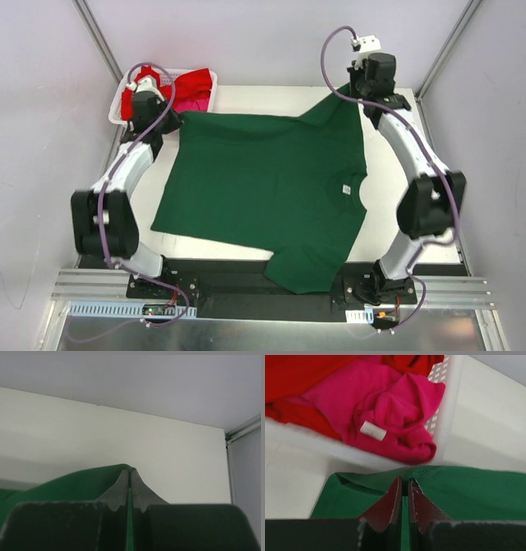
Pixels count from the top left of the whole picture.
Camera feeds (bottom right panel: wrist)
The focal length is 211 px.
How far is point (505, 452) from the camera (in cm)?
43.5
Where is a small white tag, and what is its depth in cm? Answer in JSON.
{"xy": [373, 431], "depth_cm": 22.1}
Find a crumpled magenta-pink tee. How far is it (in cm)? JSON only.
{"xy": [390, 412], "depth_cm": 24.0}
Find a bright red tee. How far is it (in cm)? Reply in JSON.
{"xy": [304, 358], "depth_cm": 21.2}
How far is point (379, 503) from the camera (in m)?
0.096
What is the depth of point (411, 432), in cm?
23.6
